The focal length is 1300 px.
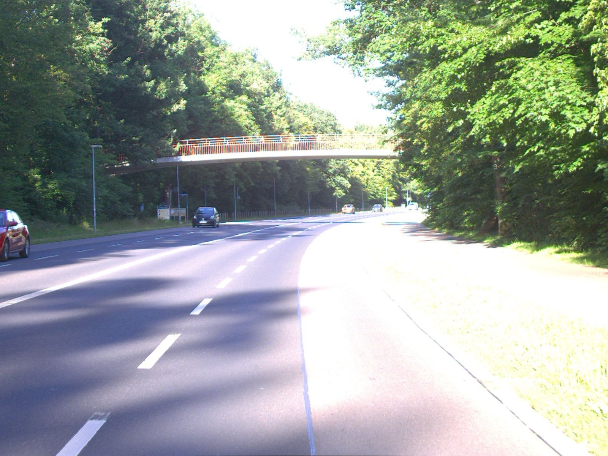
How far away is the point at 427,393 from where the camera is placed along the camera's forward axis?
10.9 meters

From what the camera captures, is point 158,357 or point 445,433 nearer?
point 445,433

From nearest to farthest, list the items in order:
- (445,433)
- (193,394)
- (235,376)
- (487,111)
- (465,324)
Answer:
(445,433) → (193,394) → (235,376) → (465,324) → (487,111)

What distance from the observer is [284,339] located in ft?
49.5

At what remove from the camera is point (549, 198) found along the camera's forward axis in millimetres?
45958

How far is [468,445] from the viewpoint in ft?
28.3

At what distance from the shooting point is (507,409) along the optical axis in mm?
10146

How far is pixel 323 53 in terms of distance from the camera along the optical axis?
7188cm

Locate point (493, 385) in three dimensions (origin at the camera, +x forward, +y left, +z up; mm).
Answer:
(11534, -1679, -1379)

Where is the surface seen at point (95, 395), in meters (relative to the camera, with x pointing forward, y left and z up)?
(10.55, 1.69, -1.35)

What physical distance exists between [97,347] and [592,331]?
554 cm

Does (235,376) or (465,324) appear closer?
(235,376)

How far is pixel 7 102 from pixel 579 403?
47064 millimetres

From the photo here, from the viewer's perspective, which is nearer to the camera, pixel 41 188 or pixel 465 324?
pixel 465 324

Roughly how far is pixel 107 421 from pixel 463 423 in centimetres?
255

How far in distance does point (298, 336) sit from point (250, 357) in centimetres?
195

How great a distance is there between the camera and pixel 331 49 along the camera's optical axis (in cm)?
7697

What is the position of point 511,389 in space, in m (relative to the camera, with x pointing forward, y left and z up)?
(11.20, -1.78, -1.38)

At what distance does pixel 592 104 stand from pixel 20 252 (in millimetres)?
16478

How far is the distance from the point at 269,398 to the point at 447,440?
2068mm

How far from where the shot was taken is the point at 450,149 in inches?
2243

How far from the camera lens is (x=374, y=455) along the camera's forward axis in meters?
8.13

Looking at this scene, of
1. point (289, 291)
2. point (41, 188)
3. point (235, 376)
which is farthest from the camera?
point (41, 188)
